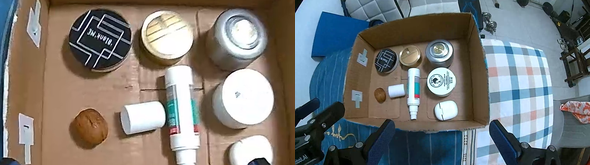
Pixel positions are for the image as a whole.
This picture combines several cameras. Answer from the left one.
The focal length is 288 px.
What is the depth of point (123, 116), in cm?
31.2
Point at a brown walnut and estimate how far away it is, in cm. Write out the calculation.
Position in the image: (91, 128)
Edge pixels: (76, 116), (102, 142)
Size in the image = sqrt((102 - 76)**2 + (142 - 116)**2) = 37 px
Real size ~ 4.0 cm
Depth = focal length * real size / size in the image = 288 * 4.0 / 37 = 31.1 cm
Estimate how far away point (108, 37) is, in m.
0.33
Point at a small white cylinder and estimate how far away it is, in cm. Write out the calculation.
Position in the image: (143, 117)
Edge pixels: (121, 121), (165, 113)
Size in the image = sqrt((165 - 121)**2 + (121 - 113)**2) = 45 px
Real size ~ 4.9 cm
Depth = focal length * real size / size in the image = 288 * 4.9 / 45 = 31.4 cm
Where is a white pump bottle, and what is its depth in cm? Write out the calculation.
Position in the image: (182, 121)
Edge pixels: (167, 125), (196, 122)
Size in the image = sqrt((196 - 167)**2 + (125 - 122)**2) = 29 px
Real size ~ 3.2 cm
Depth = focal length * real size / size in the image = 288 * 3.2 / 29 = 31.8 cm
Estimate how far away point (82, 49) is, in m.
0.32
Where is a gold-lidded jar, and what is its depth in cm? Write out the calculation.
Position in the image: (166, 37)
Edge pixels: (146, 18), (184, 54)
Size in the image = sqrt((184 - 146)**2 + (54 - 18)**2) = 52 px
Real size ~ 6.4 cm
Depth = focal length * real size / size in the image = 288 * 6.4 / 52 = 35.4 cm
